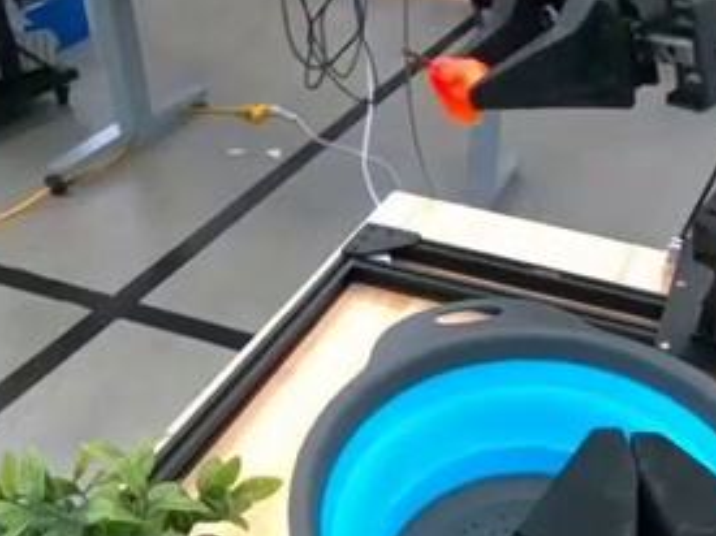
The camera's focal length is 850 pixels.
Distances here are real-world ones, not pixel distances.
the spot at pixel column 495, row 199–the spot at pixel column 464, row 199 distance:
0.11 m
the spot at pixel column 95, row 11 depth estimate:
2.94 m
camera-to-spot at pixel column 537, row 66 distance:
0.40 m
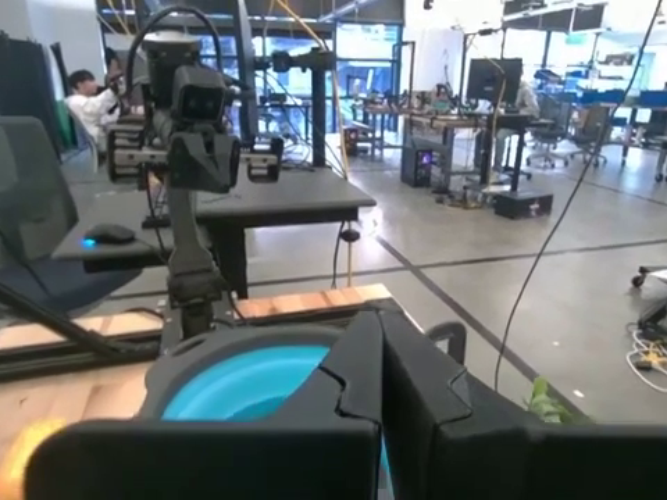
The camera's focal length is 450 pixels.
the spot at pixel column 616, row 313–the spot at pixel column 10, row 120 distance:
3.21 m
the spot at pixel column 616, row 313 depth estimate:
2.63 m
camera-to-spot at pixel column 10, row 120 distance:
1.80 m
